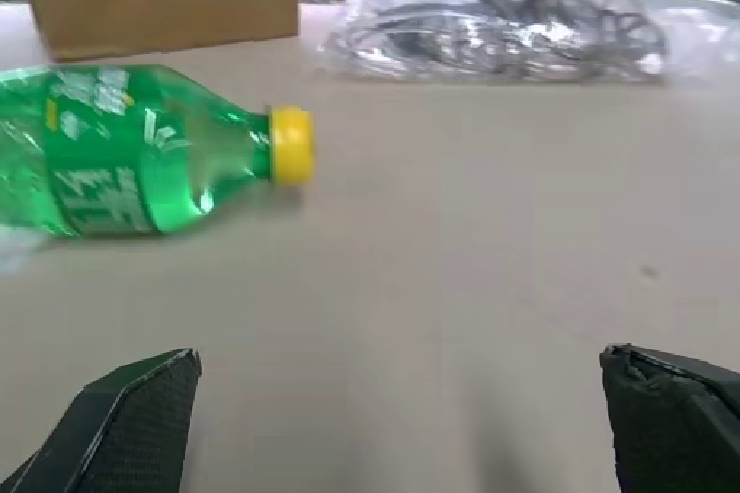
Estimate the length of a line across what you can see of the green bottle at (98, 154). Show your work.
Real span ≈ 5.8 cm
Opposite edges: (98, 66), (98, 236)
Apparent span = 236 - 66 = 170 px
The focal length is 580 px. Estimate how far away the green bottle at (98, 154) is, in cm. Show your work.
Distance = focal length × real span / apparent span = 580 × 5.8 / 170 = 19.8 cm
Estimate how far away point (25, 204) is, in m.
0.192
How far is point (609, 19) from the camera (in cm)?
36.2
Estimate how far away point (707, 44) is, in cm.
37.7
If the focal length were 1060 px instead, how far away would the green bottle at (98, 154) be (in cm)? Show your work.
Distance = focal length × real span / apparent span = 1060 × 5.8 / 170 = 36.2 cm
